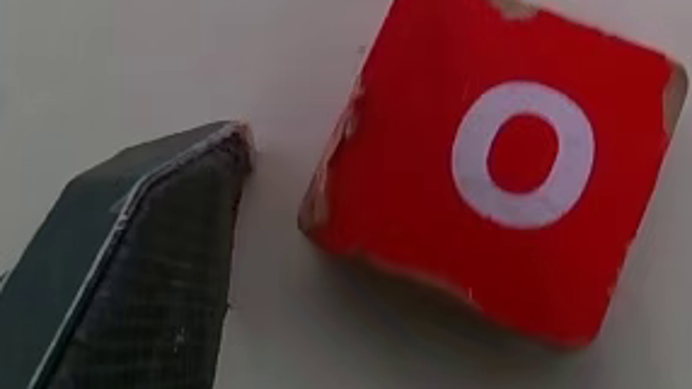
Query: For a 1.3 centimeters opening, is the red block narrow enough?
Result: No
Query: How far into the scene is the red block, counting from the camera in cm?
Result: 8.9 centimeters
